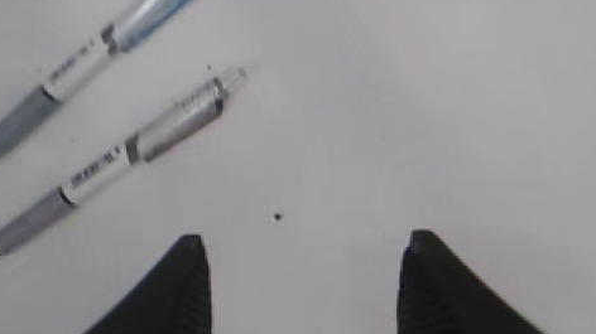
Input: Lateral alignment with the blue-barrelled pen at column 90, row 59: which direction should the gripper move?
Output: left
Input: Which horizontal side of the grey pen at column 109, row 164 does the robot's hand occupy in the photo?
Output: right
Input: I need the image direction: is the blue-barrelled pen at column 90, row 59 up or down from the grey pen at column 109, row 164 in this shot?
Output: up
